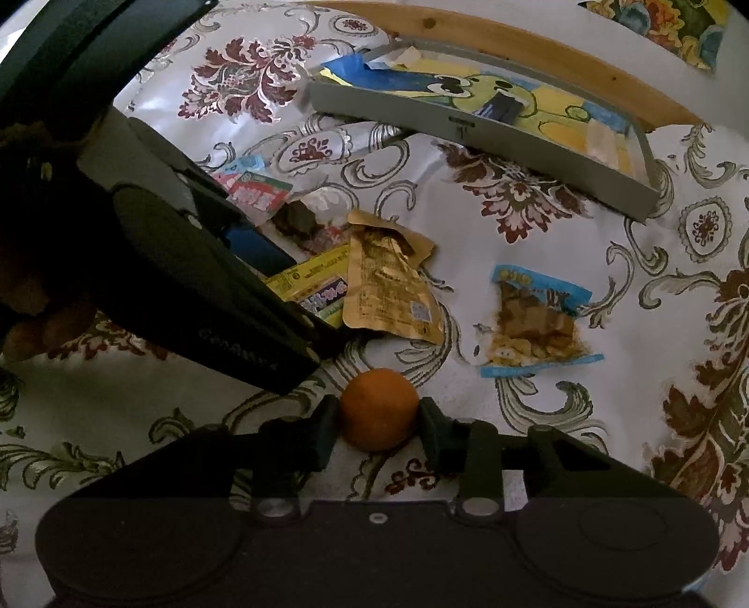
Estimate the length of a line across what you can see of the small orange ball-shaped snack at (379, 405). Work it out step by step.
True size ≈ 3.4 cm
Endpoints: (379, 368), (379, 451)
Size in pixels = 451 - 368 = 83 px
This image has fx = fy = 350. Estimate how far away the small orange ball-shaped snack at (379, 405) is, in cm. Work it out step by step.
Distance from the camera = focal length × true size / size in pixels = 350 × 3.4 / 83 = 14.3 cm
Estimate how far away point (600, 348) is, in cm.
18.8
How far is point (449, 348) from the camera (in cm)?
19.9
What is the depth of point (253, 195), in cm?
25.3
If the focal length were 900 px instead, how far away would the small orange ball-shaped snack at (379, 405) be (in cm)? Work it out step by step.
Distance from the camera = focal length × true size / size in pixels = 900 × 3.4 / 83 = 36.9 cm
